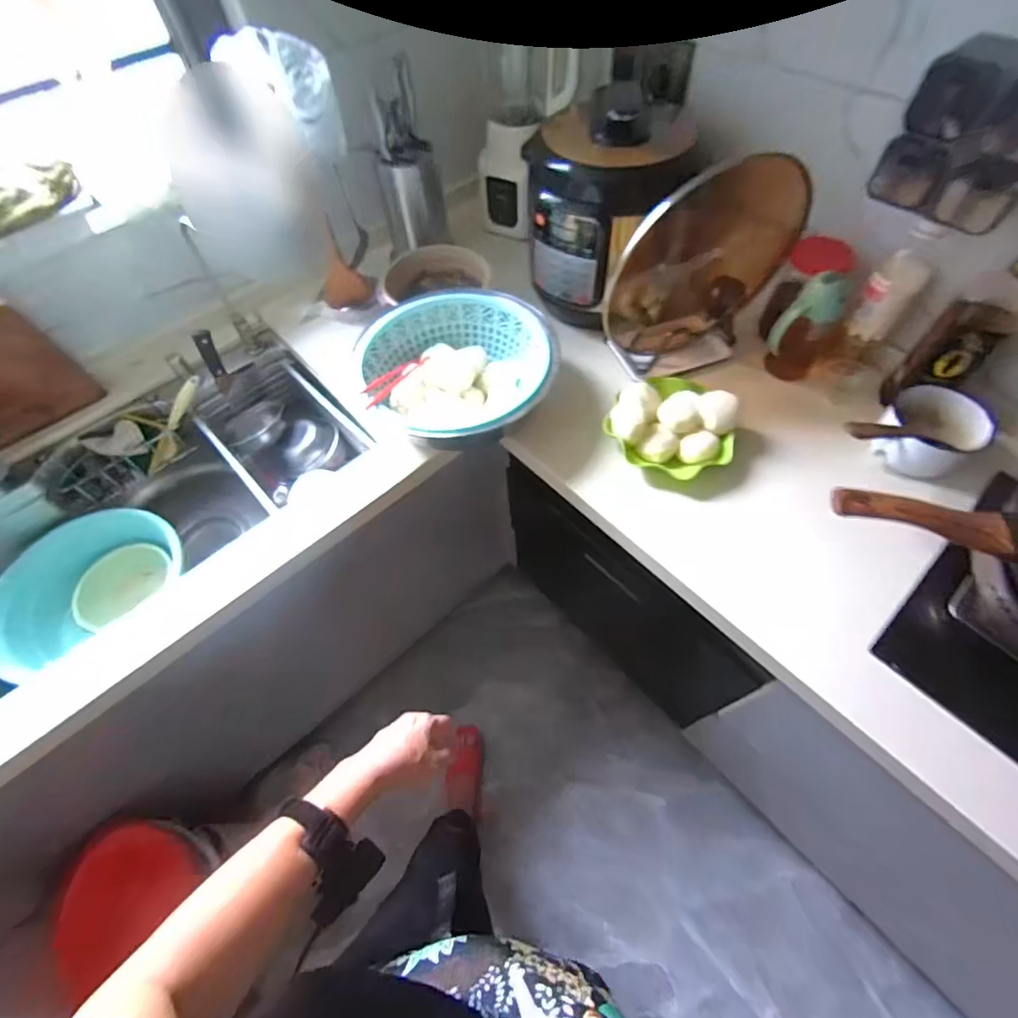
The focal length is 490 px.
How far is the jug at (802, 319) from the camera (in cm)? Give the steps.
Edges: (849, 276), (772, 376)
Physical span ~ 21.6 cm
Span in pixels = sqrt((849 - 772)**2 + (376 - 276)**2) = 126 px
Depth = focal length * physical span / span in pixels = 490 * 21.6 / 126 = 84.0 cm
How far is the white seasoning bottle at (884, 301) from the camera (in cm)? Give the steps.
Edges: (916, 255), (852, 338)
Physical span ~ 17.0 cm
Span in pixels = sqrt((916 - 852)**2 + (338 - 255)**2) = 105 px
Depth = focal length * physical span / span in pixels = 490 * 17.0 / 105 = 79.3 cm
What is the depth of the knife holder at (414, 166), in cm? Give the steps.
Edges: (392, 56), (426, 246)
Physical span ~ 38.9 cm
Span in pixels = sqrt((426 - 392)**2 + (246 - 56)**2) = 193 px
Depth = focal length * physical span / span in pixels = 490 * 38.9 / 193 = 98.8 cm
